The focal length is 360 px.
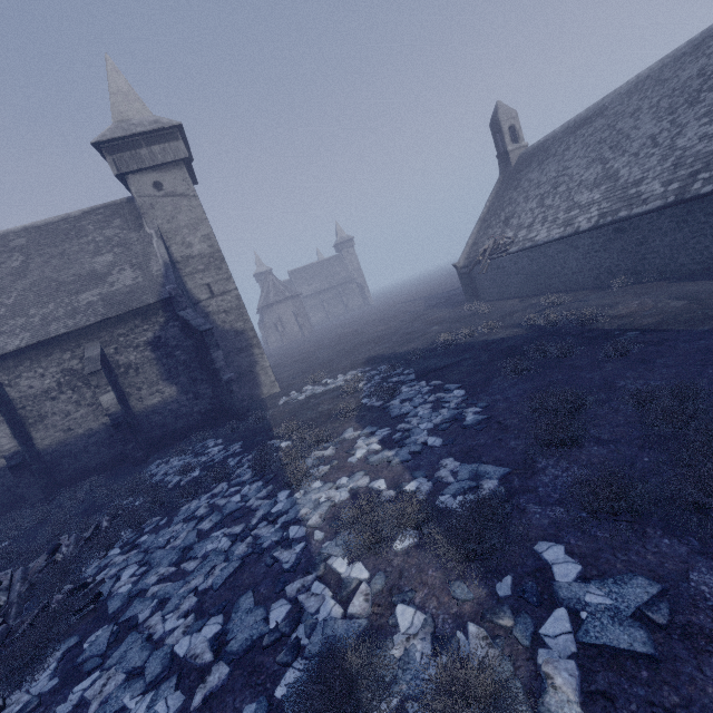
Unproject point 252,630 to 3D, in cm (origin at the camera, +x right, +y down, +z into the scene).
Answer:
(-146, 383, 500)

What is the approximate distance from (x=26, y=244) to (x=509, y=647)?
25.3 meters

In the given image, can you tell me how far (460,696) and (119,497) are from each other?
41.8 feet

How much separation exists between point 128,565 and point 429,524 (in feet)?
23.0

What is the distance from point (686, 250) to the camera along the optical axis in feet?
44.8

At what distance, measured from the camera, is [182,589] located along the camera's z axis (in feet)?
21.1

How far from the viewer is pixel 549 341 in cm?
1237

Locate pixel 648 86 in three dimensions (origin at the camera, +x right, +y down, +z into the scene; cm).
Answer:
(1418, -1310, 1728)

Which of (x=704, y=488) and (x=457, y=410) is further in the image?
(x=457, y=410)

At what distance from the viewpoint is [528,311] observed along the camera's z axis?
1791 centimetres

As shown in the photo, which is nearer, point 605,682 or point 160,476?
point 605,682

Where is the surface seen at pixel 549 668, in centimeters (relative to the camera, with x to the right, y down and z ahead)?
(179, 290, 331)

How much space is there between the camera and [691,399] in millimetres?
5895

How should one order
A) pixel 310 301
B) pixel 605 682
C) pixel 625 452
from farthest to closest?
pixel 310 301 → pixel 625 452 → pixel 605 682

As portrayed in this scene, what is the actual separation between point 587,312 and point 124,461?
70.0ft

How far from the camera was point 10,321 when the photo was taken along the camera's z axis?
16594mm

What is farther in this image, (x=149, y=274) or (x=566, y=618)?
(x=149, y=274)

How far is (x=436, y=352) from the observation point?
54.2 ft

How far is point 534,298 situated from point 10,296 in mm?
27151

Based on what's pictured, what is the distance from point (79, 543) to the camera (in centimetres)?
993

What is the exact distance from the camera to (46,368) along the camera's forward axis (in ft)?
54.1

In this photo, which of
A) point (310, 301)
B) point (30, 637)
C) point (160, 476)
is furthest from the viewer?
point (310, 301)

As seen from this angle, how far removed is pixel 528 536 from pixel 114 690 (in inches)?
239
